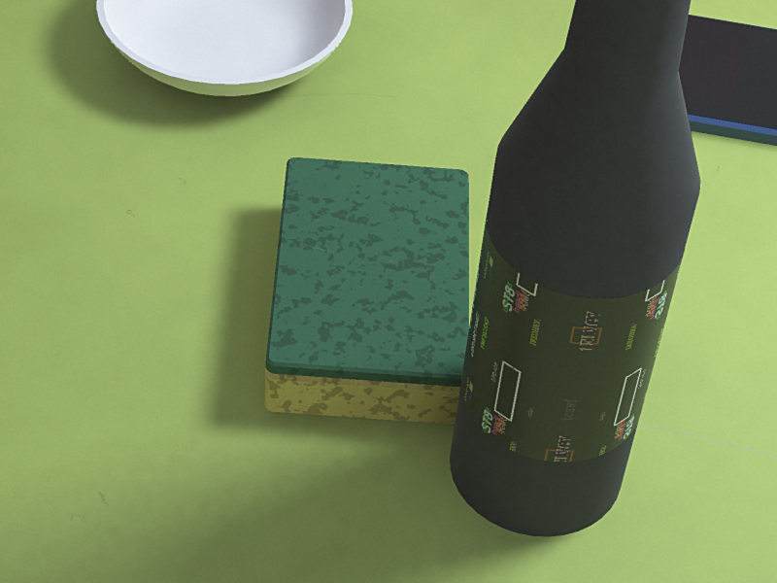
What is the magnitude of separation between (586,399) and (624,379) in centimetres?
1.3

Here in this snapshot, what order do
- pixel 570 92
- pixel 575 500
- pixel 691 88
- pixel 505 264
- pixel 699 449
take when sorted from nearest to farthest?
pixel 570 92 → pixel 505 264 → pixel 575 500 → pixel 699 449 → pixel 691 88

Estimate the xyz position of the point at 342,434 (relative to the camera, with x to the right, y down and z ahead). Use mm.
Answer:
(-16, 50, 619)

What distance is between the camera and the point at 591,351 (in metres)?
0.529

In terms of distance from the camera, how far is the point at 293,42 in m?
0.763

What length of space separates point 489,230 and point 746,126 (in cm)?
25.0

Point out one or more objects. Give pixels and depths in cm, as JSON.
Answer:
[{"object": "bowl", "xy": [225, 40], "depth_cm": 76.1}]

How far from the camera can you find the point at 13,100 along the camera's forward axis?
730mm

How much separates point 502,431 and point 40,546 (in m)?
0.155

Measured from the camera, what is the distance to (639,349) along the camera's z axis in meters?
0.538

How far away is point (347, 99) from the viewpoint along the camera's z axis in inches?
29.36

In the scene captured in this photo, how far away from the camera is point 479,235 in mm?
694

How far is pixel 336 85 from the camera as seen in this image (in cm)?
75.2

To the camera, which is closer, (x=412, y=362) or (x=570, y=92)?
(x=570, y=92)

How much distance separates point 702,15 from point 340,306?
0.274 meters

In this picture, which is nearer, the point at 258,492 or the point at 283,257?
the point at 258,492

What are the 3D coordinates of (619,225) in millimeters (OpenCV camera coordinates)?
(64, -18, 494)

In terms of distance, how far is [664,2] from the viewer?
1.501 ft
